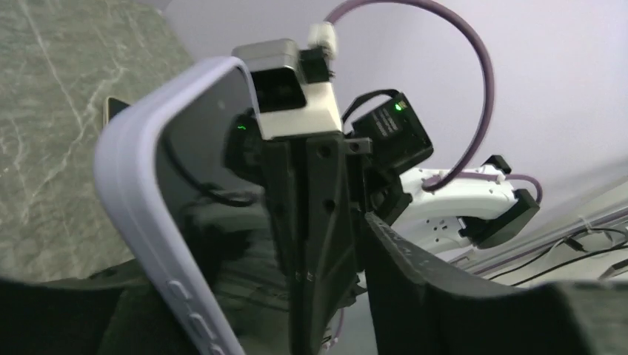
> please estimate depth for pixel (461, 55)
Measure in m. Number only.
0.683
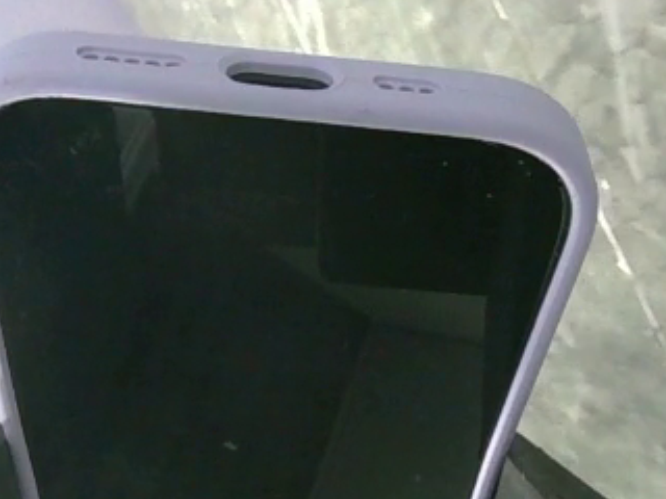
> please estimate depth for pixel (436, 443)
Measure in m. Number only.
0.127
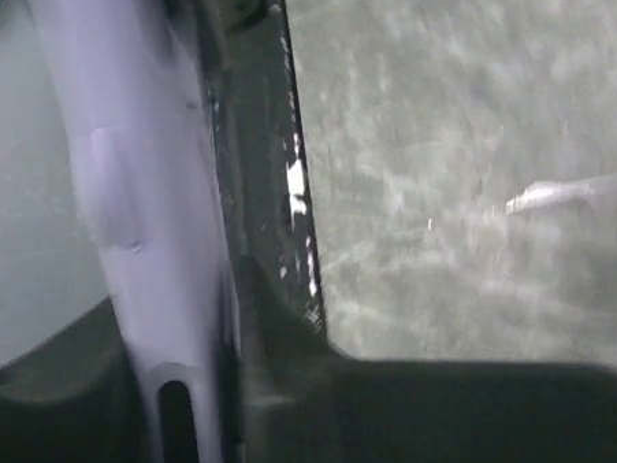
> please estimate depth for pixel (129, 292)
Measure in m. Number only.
0.083
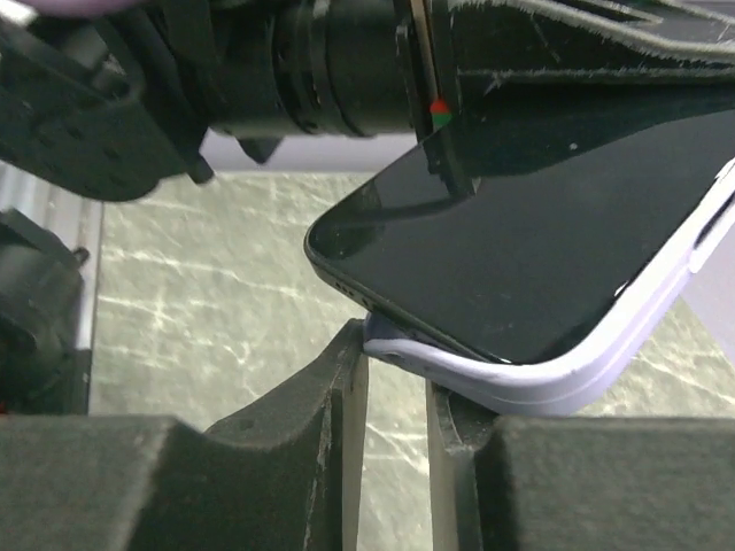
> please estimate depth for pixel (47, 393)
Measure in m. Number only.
0.401
